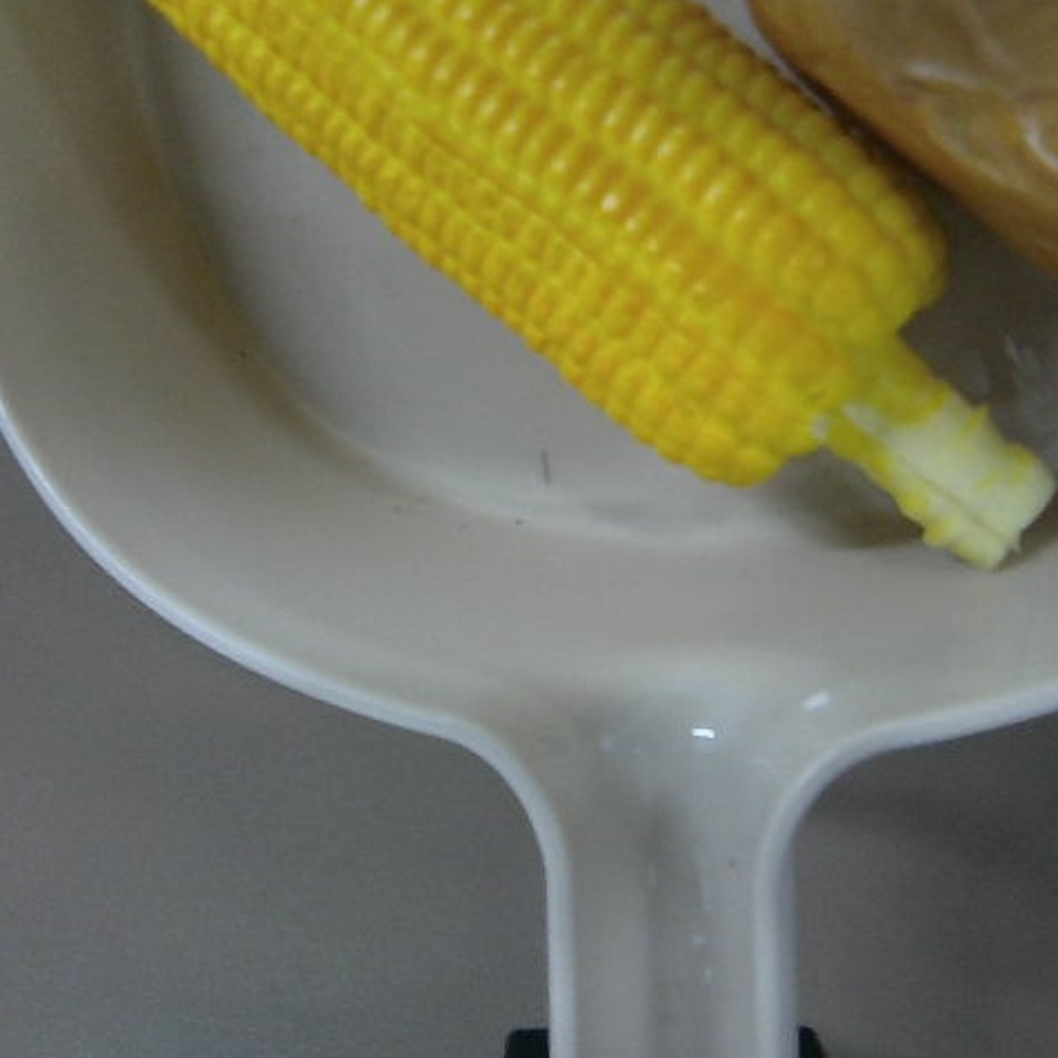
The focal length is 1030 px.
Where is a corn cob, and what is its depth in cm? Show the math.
Pixel: (590, 156)
Edges: (523, 335), (759, 58)
Size in pixels = sqrt((759 - 523)^2 + (335 - 58)^2) = 364 px
Actual size ≈ 4.9 cm
Depth = focal length * actual size / size in pixels = 1030 * 4.9 / 364 = 13.9 cm
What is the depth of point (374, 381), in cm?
19.3
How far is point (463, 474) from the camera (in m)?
0.190
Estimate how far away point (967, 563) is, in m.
0.155
